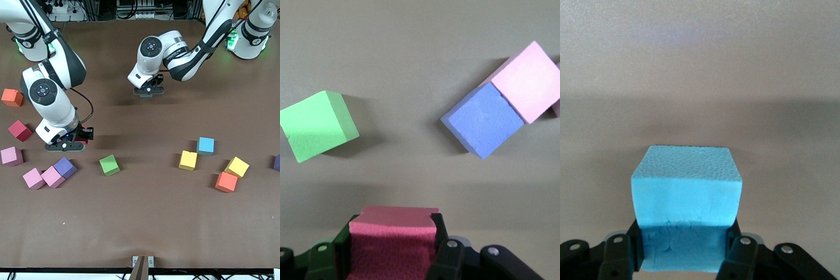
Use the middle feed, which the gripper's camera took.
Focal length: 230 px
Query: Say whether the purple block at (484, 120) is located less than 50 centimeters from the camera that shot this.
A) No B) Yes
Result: B
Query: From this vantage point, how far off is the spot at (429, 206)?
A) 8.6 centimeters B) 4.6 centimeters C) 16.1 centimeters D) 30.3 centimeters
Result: D
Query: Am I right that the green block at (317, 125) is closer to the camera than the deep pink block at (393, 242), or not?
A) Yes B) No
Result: B
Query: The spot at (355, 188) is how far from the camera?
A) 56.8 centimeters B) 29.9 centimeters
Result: B
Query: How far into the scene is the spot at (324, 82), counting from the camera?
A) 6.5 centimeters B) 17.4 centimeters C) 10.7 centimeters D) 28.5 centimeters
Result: D
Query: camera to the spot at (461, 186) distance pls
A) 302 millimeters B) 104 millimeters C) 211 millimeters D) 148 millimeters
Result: A
